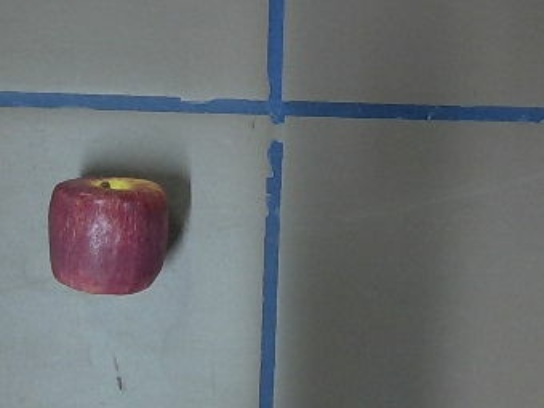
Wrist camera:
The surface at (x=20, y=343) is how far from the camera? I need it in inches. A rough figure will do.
The surface at (x=20, y=343) sits about 20 inches away.
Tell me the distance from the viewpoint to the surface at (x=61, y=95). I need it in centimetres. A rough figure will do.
Roughly 49 centimetres.
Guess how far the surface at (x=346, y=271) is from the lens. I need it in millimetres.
About 510 millimetres from the camera.
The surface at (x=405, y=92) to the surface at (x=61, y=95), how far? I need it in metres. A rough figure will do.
Close to 0.23 metres.
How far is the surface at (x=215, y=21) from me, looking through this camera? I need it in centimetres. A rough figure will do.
Depth: 48 centimetres.
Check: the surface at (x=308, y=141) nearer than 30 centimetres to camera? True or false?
false
